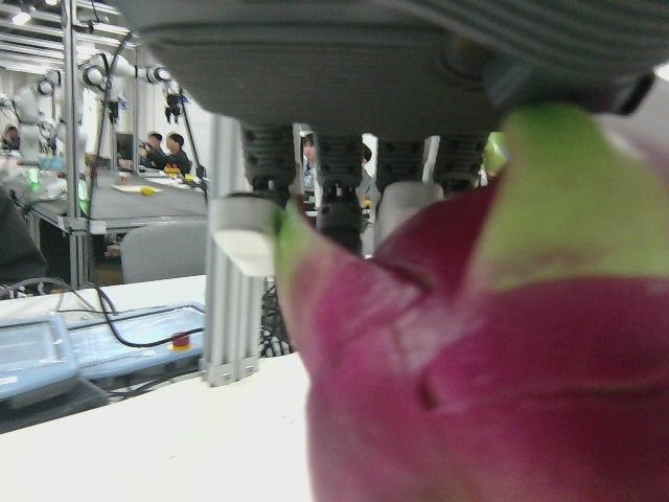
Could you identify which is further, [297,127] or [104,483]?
[104,483]

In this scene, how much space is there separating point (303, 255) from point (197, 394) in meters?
0.49

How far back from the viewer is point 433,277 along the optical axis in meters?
0.09

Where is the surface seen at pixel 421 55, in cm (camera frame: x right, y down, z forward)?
(1.4, -3.1, 7.8)

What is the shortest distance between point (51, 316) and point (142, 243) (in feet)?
1.94

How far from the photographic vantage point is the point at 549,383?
72 millimetres

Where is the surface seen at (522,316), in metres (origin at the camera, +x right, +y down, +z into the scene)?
(0.029, 0.011, 0.076)

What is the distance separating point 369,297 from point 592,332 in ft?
0.13

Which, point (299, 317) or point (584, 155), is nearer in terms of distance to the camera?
point (584, 155)

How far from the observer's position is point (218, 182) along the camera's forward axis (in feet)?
1.64

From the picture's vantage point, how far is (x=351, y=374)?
0.09 m

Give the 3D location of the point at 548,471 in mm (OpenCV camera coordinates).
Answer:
(31, 32, 70)

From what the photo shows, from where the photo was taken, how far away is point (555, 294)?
0.07 meters

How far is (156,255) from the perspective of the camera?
1.30 m

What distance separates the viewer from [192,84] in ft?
0.29

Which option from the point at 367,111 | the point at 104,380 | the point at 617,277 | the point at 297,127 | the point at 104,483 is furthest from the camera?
the point at 104,380

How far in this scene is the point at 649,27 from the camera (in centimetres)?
6.5

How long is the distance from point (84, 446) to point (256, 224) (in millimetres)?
430

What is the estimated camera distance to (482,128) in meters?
0.10

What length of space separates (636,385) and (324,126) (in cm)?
7.1

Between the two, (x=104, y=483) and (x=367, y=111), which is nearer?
(x=367, y=111)

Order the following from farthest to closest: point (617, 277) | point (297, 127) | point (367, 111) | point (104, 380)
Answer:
point (104, 380) > point (297, 127) > point (367, 111) > point (617, 277)

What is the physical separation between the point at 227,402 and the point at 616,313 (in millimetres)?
517
